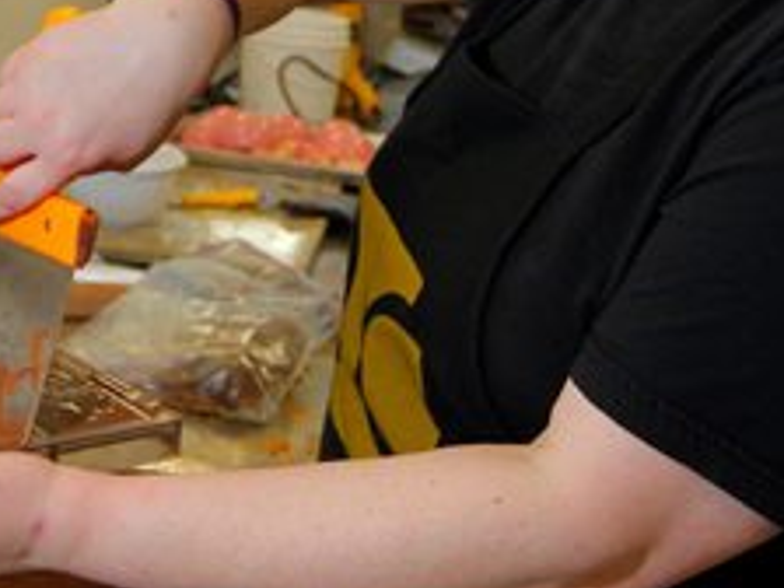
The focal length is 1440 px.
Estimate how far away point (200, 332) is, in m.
1.537
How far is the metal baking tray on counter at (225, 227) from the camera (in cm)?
204.3
